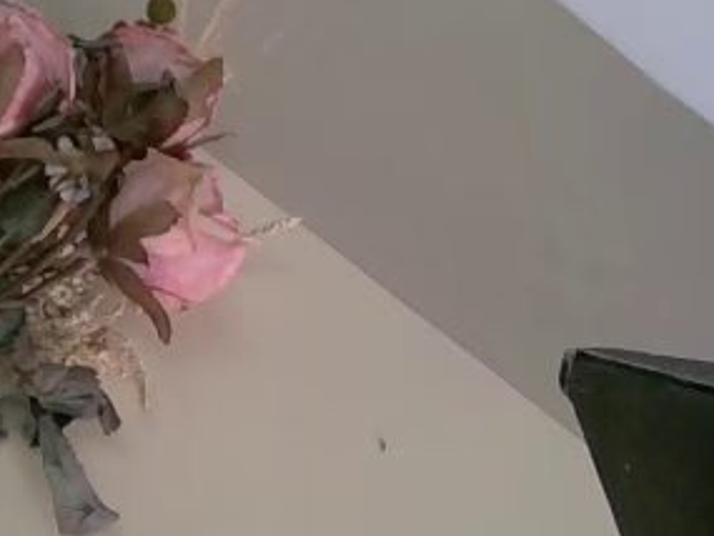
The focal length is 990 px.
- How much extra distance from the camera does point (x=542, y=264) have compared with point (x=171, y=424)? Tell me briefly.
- About 9.4 inches further away.
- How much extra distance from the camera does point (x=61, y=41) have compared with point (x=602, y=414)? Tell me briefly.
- About 5.9 inches further away.
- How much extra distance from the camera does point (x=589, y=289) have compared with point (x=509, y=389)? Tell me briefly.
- About 4.3 inches further away.
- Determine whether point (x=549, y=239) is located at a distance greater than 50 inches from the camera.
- no
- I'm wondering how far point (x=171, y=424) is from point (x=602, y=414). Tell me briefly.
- Roughly 8.8 inches.
